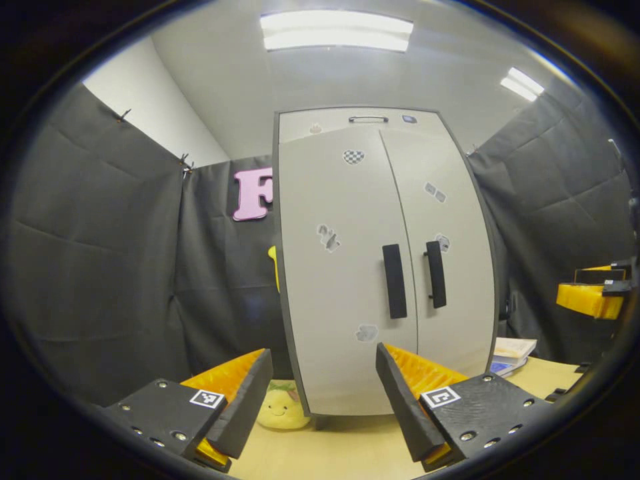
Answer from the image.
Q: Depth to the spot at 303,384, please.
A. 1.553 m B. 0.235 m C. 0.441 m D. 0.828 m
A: C
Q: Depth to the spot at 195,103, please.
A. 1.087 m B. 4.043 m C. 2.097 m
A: C
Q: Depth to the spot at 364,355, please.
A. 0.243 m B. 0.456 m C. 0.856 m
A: B
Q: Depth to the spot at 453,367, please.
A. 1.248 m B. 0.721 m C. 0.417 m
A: C
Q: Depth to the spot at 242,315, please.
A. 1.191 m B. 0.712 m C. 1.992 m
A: A
